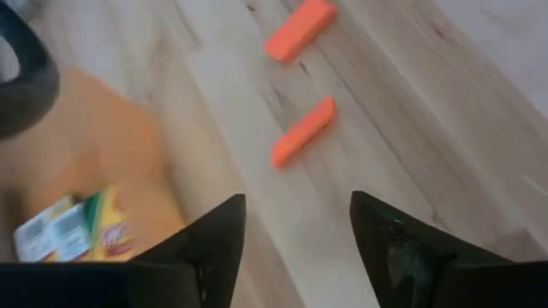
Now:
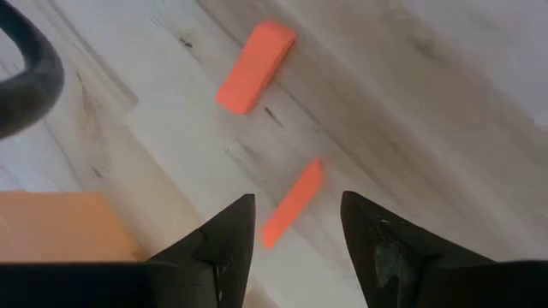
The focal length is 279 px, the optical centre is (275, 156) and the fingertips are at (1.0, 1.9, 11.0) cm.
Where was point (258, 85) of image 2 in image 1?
[298, 41]
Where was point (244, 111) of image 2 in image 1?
[283, 59]
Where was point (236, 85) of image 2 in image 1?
[282, 38]
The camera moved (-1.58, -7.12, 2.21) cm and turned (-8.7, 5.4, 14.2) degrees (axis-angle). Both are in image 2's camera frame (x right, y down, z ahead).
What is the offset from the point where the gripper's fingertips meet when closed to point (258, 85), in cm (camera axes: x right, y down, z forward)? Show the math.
Same point in image 1: (298, 41)
Lens distortion: small
Without the rotation = (298, 41) rotated by (8.7, -5.4, -14.2) degrees = (236, -11)
Shift in y = -11 − 85 = -96 px
Pixels from centre = -11 − 156 = -167 px
Depth = (focal length × move down − pixels from centre × move ahead) ÷ shift = (279 × (-7.12) − (-167) × 2.21) ÷ (-96) = (-1986.48 − (-369.07)) ÷ (-96) = -1617.41 ÷ (-96) = 16.8 cm
Right of the camera = (x − centre x) × depth ÷ focal length = (258 − 275) × 16.8 ÷ 279 = -1.0 cm
Down from the camera = (y − centre y) × depth ÷ focal length = (85 − 156) × 16.8 ÷ 279 = -4.3 cm
From the fingertips = (right, down, depth) − fingertips = (-1.0, -4.3, 16.8) − (1.0, 1.9, 11.0) = (-2.0, -6.2, 5.8) cm
Would the fingertips close on that exact spot? no
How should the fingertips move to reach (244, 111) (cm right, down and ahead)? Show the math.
Same point in image 1: (283, 59)
Lens distortion: small
Without the rotation = (283, 59) rotated by (8.7, -5.4, -14.2) degrees = (225, 13)
Shift in y = 13 − 111 = -98 px
Pixels from centre = 13 − 156 = -143 px
Depth = (focal length × move down − pixels from centre × move ahead) ÷ shift = (279 × (-7.12) − (-143) × 2.21) ÷ (-98) = (-1986.48 − (-316.03)) ÷ (-98) = -1670.45 ÷ (-98) = 17.0 cm
Right of the camera = (x − centre x) × depth ÷ focal length = (244 − 275) × 17.0 ÷ 279 = -1.9 cm
Down from the camera = (y − centre y) × depth ÷ focal length = (111 − 156) × 17.0 ÷ 279 = -2.7 cm
From the fingertips = (right, down, depth) − fingertips = (-1.9, -2.7, 17.0) − (1.0, 1.9, 11.0) = (-2.9, -4.6, 6.0) cm
Would the fingertips close on that exact spot? no
